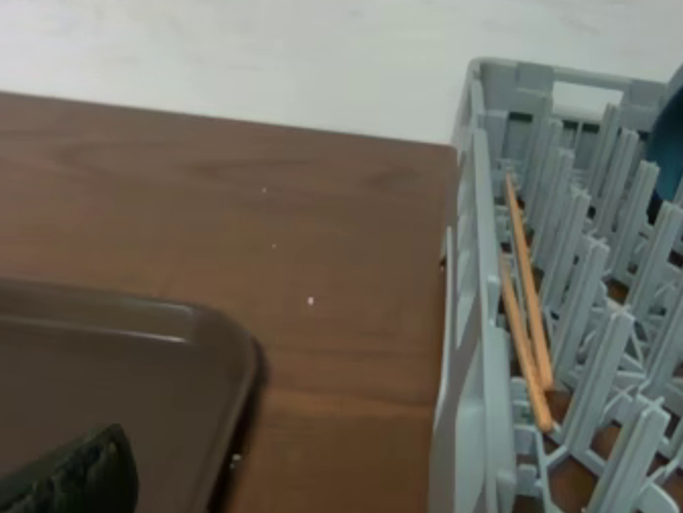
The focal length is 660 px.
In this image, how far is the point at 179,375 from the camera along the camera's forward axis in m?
0.343

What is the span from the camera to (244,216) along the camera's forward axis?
480 millimetres

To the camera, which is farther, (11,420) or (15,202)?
(15,202)

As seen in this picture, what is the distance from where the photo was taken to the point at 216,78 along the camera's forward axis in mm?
606

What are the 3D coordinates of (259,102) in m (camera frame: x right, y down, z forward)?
(-0.072, -0.140, 0.612)

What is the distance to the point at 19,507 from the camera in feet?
0.254

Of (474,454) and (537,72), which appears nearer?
(474,454)

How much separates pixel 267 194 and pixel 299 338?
16.9 cm

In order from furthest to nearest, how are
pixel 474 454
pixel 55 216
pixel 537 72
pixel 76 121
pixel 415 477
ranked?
pixel 76 121, pixel 537 72, pixel 55 216, pixel 415 477, pixel 474 454

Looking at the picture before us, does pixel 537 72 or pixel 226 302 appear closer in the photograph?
pixel 226 302

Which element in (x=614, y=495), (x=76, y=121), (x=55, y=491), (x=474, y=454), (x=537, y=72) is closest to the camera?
(x=55, y=491)

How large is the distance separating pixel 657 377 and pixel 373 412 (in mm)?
152

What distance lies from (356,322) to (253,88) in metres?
0.301

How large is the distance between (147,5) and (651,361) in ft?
1.603

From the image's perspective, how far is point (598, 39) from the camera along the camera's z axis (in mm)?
543

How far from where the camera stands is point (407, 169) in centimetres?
56.5

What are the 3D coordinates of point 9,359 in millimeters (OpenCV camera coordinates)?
(-159, 50, 348)

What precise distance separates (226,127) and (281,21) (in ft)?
0.346

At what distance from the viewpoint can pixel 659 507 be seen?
26.5cm

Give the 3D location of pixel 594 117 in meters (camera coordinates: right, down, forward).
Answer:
(0.215, -0.118, 0.532)

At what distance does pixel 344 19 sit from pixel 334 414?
365mm

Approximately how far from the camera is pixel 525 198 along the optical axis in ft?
1.672

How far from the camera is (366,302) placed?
40.5 centimetres
